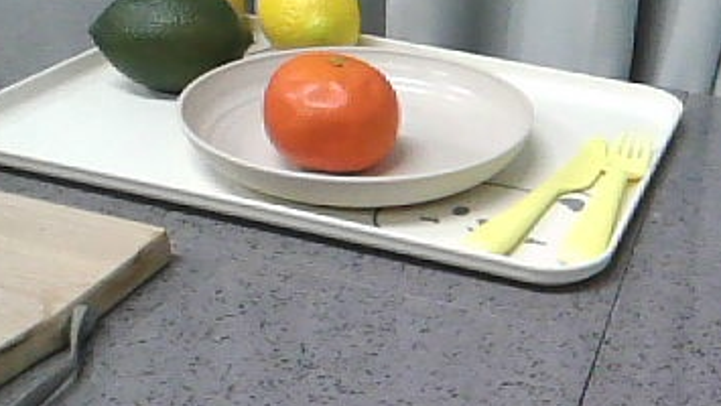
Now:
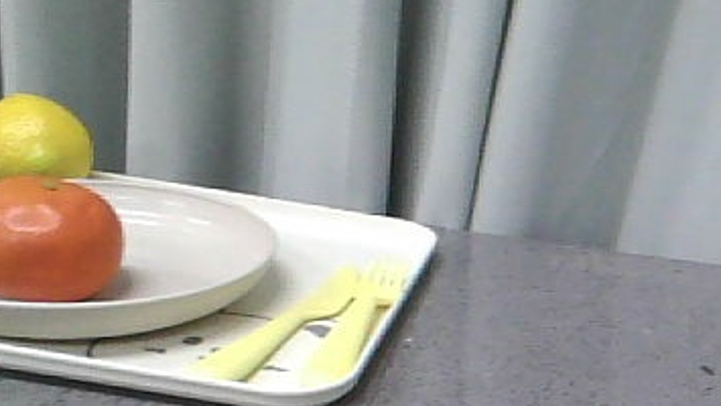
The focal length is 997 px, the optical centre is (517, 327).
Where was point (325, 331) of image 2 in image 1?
[580, 205]
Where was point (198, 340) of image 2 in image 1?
[465, 210]
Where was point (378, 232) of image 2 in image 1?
[626, 101]
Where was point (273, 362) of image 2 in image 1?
[533, 235]
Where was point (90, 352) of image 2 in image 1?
[375, 220]
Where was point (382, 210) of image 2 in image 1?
[626, 72]
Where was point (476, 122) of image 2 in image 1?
out of view
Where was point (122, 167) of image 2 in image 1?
[383, 28]
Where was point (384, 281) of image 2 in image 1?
[632, 153]
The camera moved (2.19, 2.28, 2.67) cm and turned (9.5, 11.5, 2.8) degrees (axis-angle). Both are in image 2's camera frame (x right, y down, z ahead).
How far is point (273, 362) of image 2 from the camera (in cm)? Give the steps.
Match in image 1: (533, 235)
Lens distortion: small
Without the rotation = (533, 235) rotated by (-9.5, -11.5, -2.8) degrees = (330, 405)
Shift in x = 330 − 273 = 57 px
Pixels from centre = 330 − 517 = -187 px
Depth = (focal length × move right − pixels from centre × move ahead) / shift = (997 × 2.19 − (-187) × 2.67) / 57 = (2183.43 − (-499.29)) / 57 = 2682.72 / 57 = 47.1 cm
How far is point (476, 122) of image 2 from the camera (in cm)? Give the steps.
Match in image 1: out of view, so can't triangulate
Depth by eye ≈ 70.3 cm
